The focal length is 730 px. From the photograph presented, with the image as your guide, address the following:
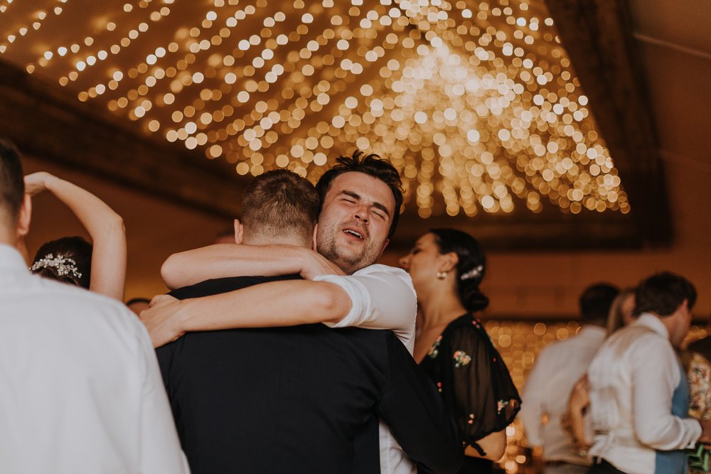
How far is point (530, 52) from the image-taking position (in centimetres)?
417

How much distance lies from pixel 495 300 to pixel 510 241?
2.68 ft

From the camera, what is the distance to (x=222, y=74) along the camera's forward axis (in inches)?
178

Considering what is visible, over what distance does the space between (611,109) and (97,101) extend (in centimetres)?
322

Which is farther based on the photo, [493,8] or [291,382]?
[493,8]

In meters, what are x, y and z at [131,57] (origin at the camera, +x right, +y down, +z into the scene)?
(-1.24, -0.99, 4.03)

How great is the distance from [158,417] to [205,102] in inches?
159

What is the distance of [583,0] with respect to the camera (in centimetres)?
289

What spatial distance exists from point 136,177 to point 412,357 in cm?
458

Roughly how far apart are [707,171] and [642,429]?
360 centimetres

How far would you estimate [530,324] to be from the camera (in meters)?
8.71

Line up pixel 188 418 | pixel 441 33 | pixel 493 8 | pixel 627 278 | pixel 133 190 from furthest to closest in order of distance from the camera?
pixel 627 278 → pixel 133 190 → pixel 441 33 → pixel 493 8 → pixel 188 418

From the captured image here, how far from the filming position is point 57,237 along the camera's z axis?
5.41m

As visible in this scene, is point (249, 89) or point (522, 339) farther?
point (522, 339)

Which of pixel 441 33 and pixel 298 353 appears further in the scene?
pixel 441 33

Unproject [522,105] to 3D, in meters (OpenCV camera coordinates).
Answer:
(1.19, -0.93, 5.16)

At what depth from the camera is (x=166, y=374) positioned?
142 centimetres

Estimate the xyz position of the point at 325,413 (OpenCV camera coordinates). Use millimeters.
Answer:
(-59, 342, 1410)

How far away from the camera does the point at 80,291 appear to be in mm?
1029

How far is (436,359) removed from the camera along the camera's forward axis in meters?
2.46

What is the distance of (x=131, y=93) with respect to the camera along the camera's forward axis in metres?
4.61

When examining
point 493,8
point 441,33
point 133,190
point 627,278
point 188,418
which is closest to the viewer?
point 188,418

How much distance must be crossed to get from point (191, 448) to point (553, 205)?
278 inches
